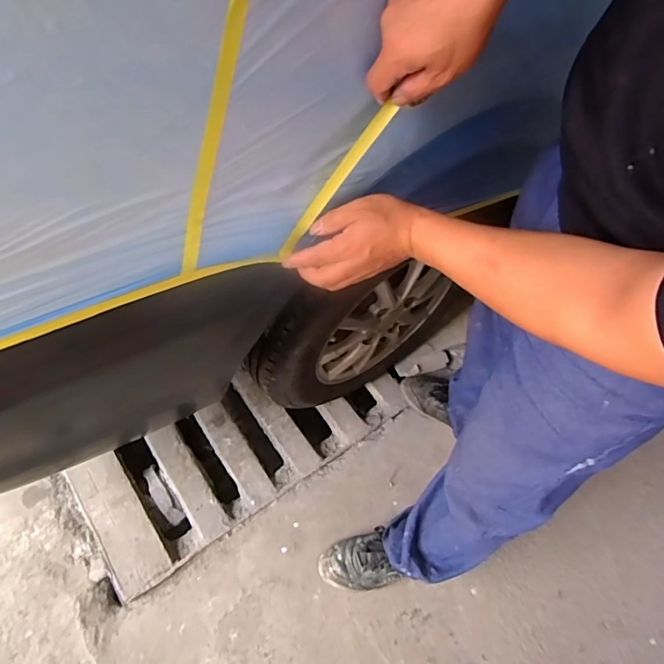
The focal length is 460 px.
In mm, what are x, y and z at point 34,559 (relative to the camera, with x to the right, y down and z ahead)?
(-594, 455, 913)

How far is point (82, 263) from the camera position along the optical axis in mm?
385

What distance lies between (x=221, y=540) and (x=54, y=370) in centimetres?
65.5

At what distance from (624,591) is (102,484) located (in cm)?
112.9

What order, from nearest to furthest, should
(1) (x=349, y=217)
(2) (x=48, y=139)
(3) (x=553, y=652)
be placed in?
(2) (x=48, y=139), (1) (x=349, y=217), (3) (x=553, y=652)

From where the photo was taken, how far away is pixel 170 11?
11.36 inches

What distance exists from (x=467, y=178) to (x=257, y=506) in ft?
2.604

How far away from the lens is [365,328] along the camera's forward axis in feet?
2.931

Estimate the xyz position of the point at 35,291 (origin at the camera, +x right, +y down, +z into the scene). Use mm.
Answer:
(-245, -34, 378)

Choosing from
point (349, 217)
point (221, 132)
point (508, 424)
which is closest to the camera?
point (221, 132)

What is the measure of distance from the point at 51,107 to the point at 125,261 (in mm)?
143

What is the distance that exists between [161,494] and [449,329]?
33.86 inches

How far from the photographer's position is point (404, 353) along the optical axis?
1.227 metres

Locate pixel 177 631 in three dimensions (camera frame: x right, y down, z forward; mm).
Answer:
(-296, 572, 874)

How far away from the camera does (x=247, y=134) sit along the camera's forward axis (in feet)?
1.268

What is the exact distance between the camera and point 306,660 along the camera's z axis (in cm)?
86.8

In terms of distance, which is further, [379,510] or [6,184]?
[379,510]

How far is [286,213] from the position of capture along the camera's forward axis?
1.557 ft

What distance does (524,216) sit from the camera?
0.621m

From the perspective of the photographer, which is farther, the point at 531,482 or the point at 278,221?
the point at 531,482

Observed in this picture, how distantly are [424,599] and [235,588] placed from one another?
387 millimetres

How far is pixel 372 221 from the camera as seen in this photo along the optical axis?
45.0cm

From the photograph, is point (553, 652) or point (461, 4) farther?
point (553, 652)
